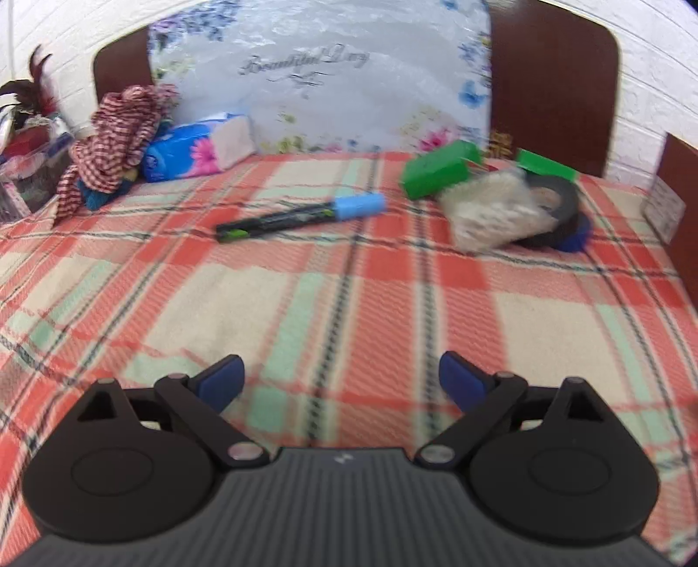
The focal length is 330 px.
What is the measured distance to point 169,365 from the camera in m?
0.15

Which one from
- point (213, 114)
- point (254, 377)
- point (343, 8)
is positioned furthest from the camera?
point (213, 114)

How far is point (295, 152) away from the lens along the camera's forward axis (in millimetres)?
419

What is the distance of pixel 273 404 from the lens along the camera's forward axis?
132mm

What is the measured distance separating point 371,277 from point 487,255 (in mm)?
85

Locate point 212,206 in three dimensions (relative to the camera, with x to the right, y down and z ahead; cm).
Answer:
(-12.0, -7.2, 28.5)

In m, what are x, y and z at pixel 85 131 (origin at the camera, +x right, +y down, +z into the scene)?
(-0.499, -0.297, 0.438)

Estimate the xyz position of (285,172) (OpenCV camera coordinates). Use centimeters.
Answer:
(-5.8, -11.8, 33.5)

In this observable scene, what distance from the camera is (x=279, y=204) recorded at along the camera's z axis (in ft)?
0.90

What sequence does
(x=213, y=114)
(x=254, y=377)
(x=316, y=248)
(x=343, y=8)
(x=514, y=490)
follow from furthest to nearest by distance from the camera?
(x=213, y=114), (x=343, y=8), (x=316, y=248), (x=254, y=377), (x=514, y=490)

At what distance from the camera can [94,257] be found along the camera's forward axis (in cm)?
23.9

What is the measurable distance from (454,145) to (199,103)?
13.83 inches

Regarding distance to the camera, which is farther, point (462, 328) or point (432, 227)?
point (432, 227)

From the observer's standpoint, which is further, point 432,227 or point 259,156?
point 259,156

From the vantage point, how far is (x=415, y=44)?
0.30 meters

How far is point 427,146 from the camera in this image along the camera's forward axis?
1.255ft

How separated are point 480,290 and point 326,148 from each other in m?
0.31

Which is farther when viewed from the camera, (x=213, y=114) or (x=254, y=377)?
(x=213, y=114)

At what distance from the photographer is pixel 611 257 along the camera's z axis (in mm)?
202

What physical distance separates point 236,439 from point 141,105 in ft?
1.42

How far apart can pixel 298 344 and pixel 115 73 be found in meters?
0.55

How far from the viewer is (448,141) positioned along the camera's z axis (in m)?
0.37
